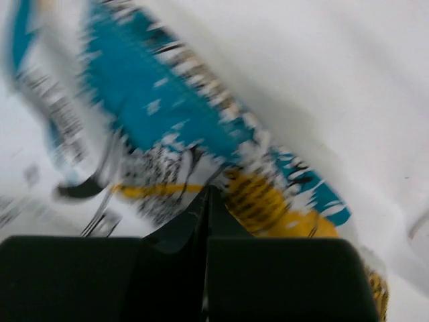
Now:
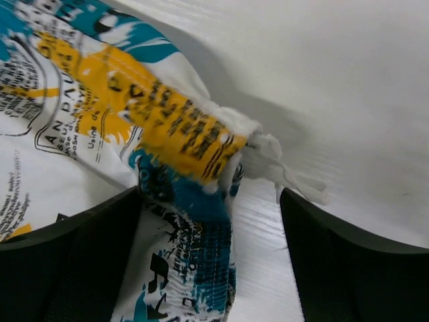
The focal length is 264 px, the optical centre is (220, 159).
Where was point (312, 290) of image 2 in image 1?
on the gripper
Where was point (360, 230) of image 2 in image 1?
on the gripper
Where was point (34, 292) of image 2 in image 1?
on the gripper
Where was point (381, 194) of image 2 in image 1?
[391, 174]
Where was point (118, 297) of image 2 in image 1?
on the gripper
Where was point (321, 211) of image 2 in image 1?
on the gripper
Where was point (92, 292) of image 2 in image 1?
on the gripper
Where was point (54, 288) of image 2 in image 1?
on the gripper
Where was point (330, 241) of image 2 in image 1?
on the gripper
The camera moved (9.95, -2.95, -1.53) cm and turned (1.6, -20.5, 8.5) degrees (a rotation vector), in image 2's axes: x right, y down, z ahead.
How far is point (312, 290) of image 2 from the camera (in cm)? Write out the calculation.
In image 1: it moves with the camera, so can't triangulate
Estimated depth ≈ 9.8 cm
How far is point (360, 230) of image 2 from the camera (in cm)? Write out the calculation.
In image 1: it moves with the camera, so can't triangulate
Estimated depth ≈ 8.8 cm
